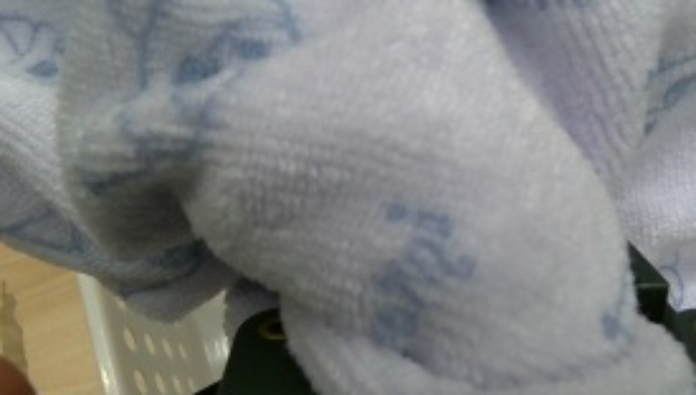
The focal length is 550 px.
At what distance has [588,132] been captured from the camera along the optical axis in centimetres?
7.6

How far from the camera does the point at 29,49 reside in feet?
0.30

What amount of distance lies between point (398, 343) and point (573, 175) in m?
0.03

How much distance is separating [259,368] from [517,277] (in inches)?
1.48

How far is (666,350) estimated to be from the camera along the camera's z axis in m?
0.06

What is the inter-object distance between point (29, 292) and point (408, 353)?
265mm

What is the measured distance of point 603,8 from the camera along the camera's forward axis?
0.223 feet

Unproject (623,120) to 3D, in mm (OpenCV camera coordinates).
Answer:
(39, -11, 75)

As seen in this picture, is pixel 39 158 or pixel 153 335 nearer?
pixel 39 158

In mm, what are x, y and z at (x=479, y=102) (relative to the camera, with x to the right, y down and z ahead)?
(15, -10, 60)

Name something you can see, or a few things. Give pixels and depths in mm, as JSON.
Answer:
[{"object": "basket wall", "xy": [145, 360], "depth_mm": 193}, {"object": "towel", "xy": [431, 183], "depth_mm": 58}]

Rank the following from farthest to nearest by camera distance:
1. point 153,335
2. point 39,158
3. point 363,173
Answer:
point 153,335, point 39,158, point 363,173

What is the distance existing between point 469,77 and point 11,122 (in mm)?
67

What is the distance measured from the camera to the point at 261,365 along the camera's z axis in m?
0.07

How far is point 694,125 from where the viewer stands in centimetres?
9.0

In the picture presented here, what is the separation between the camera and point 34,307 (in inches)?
10.64

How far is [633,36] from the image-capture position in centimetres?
7.0
